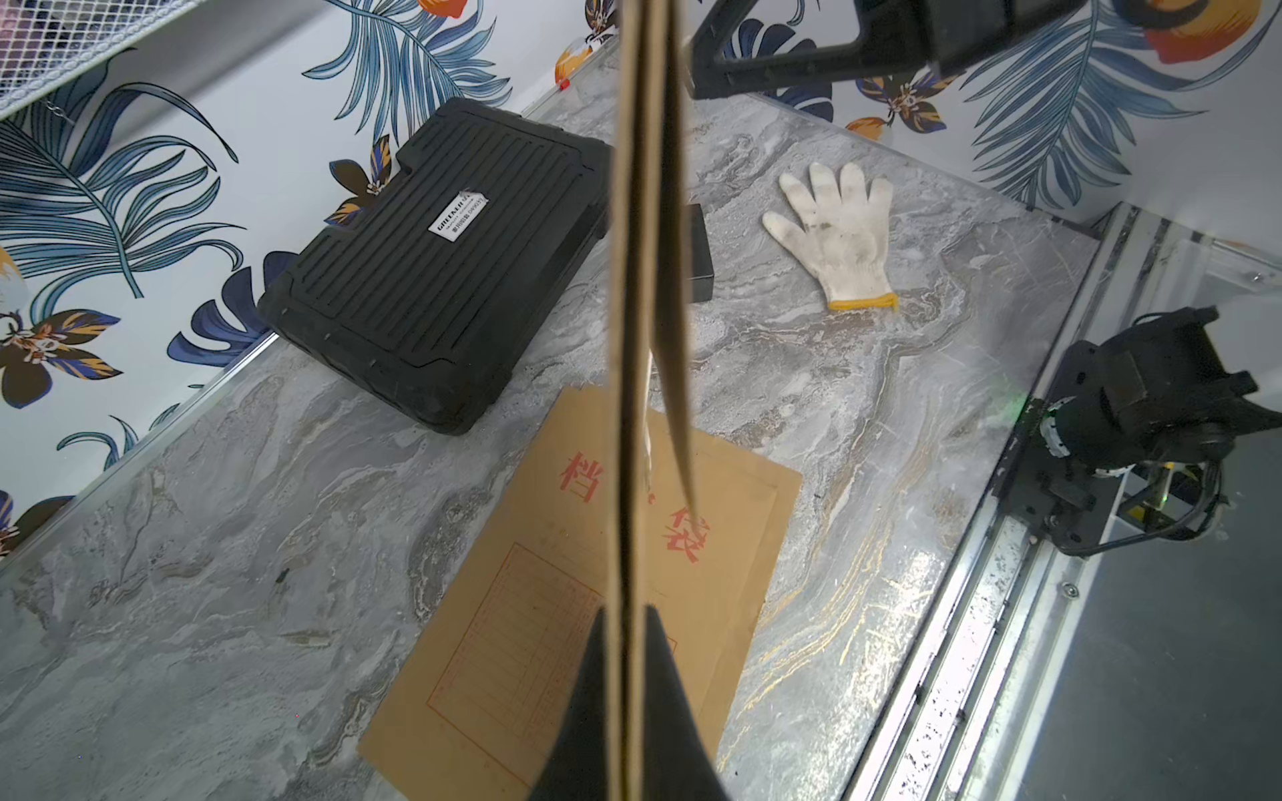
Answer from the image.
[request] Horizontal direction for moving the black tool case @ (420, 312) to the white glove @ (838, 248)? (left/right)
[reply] right
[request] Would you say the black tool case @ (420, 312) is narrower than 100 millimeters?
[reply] nope
